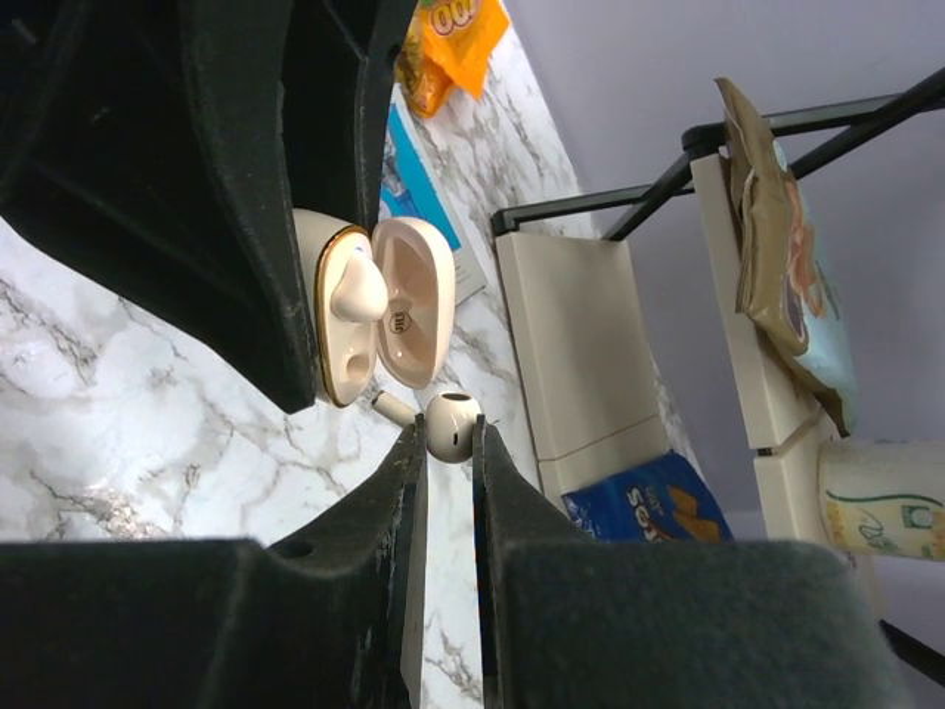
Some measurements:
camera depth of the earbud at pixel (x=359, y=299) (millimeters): 136
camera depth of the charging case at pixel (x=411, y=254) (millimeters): 145
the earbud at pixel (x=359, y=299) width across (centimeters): 1.2
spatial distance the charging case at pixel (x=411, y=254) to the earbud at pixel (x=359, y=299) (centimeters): 1.9
